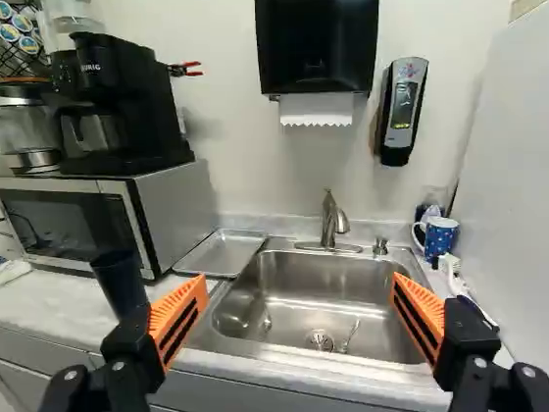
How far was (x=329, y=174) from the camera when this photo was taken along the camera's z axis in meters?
0.909

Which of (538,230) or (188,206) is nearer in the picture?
(538,230)

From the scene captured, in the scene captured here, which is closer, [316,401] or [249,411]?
[316,401]

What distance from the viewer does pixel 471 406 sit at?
0.240 feet

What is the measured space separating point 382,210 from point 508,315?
20.39 inches

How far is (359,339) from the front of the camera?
27.91 inches

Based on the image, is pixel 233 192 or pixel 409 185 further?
pixel 233 192

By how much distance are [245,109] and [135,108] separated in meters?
0.352

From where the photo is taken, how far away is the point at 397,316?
0.720 meters

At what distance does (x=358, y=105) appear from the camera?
31.64 inches

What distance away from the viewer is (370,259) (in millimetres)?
794

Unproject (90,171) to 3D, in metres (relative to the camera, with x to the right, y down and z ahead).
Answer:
(-0.482, -0.089, 0.670)

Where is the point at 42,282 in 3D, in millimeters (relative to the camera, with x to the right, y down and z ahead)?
(-736, 244, 780)

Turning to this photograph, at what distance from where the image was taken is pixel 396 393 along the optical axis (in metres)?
0.368

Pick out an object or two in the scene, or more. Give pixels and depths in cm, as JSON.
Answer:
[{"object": "drain", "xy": [321, 341], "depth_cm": 72.2}, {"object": "dark cup", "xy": [119, 282], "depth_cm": 54.4}, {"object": "pale counter", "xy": [64, 305], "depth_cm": 66.8}, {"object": "blue mug", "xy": [439, 239], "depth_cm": 69.3}, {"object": "metal tray", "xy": [223, 253], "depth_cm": 89.3}]

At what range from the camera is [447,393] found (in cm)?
35.4

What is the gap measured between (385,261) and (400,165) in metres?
0.330

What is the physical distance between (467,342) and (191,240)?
2.863ft
